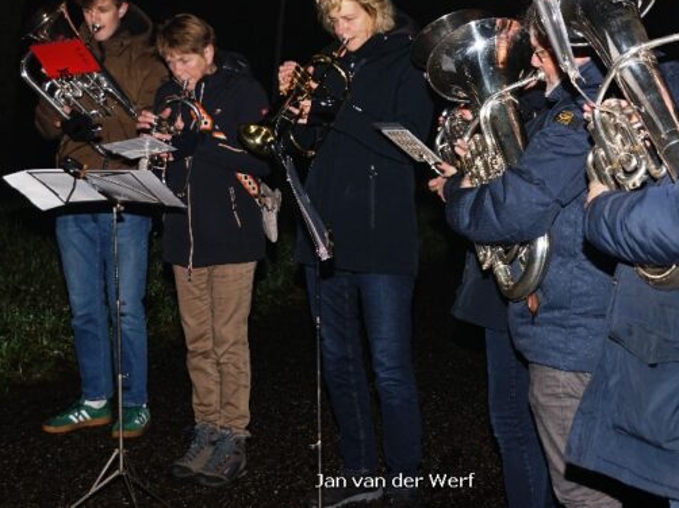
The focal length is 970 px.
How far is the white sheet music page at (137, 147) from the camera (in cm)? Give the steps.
Edges: (100, 147), (175, 149)
Actual size ≈ 34.2 cm
Apparent size = sqrt((175 - 100)^2 + (149 - 147)^2) = 75 px
Distance = focal length * actual size / apparent size = 970 * 34.2 / 75 = 442.3 cm
